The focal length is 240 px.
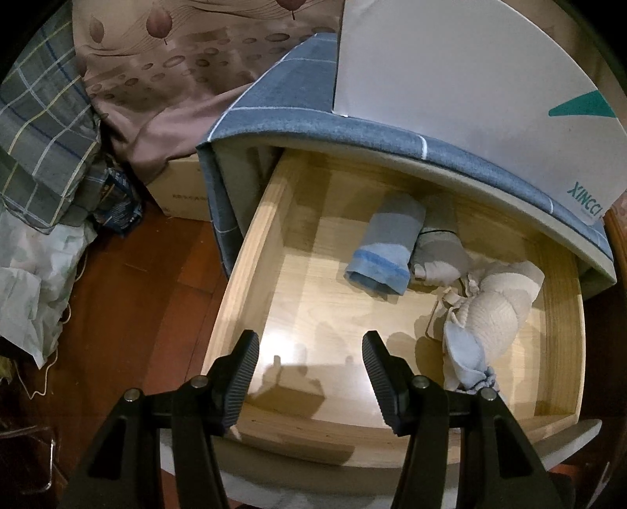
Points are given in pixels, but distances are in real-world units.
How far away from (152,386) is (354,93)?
691 millimetres

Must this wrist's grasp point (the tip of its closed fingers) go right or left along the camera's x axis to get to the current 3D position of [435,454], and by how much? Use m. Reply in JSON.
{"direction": "right", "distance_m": 0.032}

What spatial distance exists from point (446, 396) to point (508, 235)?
1.198ft

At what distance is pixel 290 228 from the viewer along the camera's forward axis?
10.63 inches

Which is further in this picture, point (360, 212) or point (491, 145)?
point (360, 212)

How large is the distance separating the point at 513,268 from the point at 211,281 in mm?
618

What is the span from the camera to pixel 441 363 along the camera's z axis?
217 mm

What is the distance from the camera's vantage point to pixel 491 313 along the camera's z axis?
169mm

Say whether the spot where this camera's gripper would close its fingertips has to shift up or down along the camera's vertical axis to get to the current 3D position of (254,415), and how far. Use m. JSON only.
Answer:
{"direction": "down", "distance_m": 0.078}

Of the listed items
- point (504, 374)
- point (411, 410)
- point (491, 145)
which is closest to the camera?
point (411, 410)

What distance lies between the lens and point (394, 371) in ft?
0.267

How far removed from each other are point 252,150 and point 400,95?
120 millimetres

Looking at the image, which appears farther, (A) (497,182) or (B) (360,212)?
(B) (360,212)

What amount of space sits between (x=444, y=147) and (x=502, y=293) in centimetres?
15.1

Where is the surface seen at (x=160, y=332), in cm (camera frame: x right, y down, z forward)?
(-39.2, 16.6, 52.5)

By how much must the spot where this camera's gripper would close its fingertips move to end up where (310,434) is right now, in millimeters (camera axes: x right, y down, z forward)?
(0, 80, 9)

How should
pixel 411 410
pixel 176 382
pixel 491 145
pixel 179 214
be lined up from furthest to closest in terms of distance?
pixel 179 214 → pixel 176 382 → pixel 491 145 → pixel 411 410

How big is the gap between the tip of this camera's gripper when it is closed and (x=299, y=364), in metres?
0.101

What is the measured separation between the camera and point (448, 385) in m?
0.162

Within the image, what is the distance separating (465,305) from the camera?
19.6 cm

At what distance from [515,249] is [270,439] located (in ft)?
1.330

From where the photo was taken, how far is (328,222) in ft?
0.908

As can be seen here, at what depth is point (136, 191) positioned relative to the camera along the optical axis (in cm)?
58.9

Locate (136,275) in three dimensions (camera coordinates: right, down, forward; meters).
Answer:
(-0.520, 0.019, 0.582)

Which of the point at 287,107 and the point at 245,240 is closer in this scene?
the point at 287,107

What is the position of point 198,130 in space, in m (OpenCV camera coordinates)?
(-0.249, -0.307, 0.428)

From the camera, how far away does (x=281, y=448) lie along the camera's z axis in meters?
0.117
